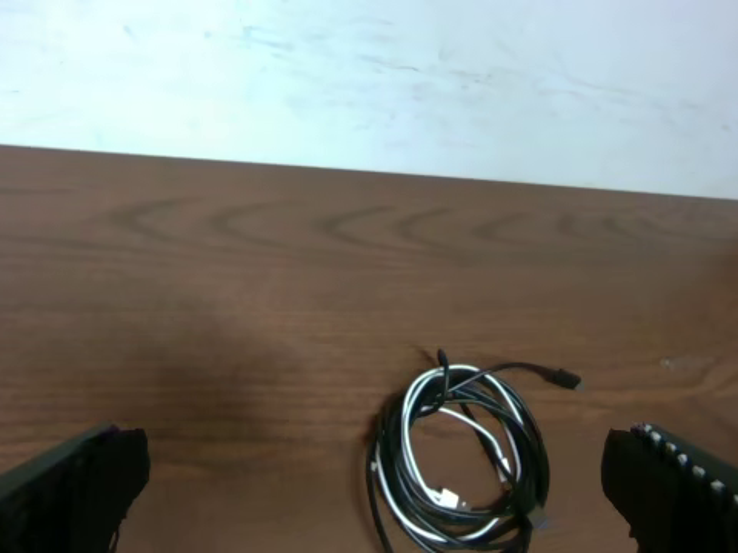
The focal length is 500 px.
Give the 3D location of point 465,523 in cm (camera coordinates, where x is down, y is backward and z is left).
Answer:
(17.8, -35.8, -6.9)

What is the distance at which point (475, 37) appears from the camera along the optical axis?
526mm

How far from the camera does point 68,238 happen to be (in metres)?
0.440

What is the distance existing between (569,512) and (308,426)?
22.1cm

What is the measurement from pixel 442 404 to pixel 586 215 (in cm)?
43.6

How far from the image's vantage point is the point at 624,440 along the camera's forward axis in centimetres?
9.1

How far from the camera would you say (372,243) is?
543 millimetres

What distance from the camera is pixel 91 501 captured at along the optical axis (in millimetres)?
81

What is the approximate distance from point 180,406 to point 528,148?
1.744 ft

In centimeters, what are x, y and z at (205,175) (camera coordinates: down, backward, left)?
(-10.9, -54.2, 17.6)

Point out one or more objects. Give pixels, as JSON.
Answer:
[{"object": "cables", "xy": [465, 460]}]

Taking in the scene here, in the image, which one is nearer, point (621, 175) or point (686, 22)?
point (686, 22)

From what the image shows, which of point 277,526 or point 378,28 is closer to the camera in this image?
point 277,526

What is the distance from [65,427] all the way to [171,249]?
0.179 m

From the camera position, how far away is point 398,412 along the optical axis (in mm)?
389

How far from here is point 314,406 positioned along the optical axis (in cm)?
39.8

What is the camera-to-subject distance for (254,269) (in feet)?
1.557

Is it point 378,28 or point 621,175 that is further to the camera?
point 621,175
